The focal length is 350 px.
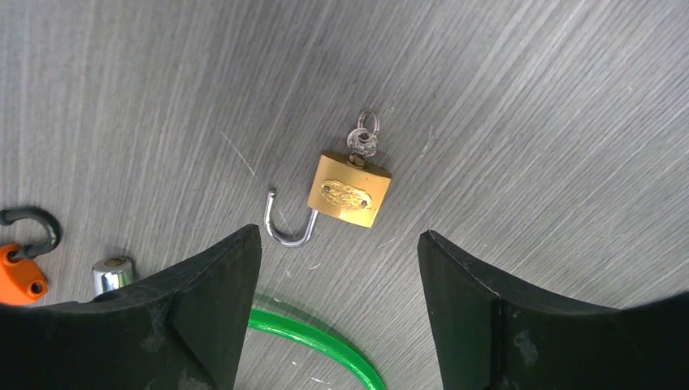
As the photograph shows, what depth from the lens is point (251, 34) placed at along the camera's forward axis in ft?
0.526

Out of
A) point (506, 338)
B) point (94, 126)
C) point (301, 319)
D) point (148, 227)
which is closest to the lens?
point (506, 338)

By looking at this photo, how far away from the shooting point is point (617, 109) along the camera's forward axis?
0.156 m

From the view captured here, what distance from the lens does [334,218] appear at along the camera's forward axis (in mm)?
200

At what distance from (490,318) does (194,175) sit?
0.568ft

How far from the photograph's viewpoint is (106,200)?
21.3 centimetres

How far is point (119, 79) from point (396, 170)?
0.149 metres

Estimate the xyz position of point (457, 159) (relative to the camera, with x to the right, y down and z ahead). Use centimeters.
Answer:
(5.5, -1.8, 17.5)

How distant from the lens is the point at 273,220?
20.5 centimetres

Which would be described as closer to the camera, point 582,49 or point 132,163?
point 582,49

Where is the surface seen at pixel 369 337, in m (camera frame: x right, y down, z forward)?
(0.016, 0.097, 0.239)

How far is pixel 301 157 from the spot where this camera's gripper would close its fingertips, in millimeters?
55

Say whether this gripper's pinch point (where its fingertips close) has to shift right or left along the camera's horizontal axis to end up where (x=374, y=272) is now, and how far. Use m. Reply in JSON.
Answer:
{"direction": "right", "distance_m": 0.020}

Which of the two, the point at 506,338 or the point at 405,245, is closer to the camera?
the point at 506,338

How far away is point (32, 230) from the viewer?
229mm

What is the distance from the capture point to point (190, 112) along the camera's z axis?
0.181 meters

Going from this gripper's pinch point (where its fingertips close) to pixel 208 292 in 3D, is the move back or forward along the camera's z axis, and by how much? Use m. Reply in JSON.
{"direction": "back", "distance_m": 0.057}

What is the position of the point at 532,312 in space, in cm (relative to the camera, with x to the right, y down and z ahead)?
(3.3, 2.0, 6.1)

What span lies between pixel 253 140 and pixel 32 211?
158mm

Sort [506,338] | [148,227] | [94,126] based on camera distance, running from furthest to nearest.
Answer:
[148,227]
[94,126]
[506,338]

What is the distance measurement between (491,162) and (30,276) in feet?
1.005

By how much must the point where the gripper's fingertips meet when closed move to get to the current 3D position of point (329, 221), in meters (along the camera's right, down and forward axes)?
(-0.007, -0.002, 0.052)

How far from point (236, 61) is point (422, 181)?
0.110 metres

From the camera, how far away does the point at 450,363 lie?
10.5cm

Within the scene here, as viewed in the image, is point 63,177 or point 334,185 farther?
point 63,177

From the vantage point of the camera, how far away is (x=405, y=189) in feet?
0.611

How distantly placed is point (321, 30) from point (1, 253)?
25.2cm
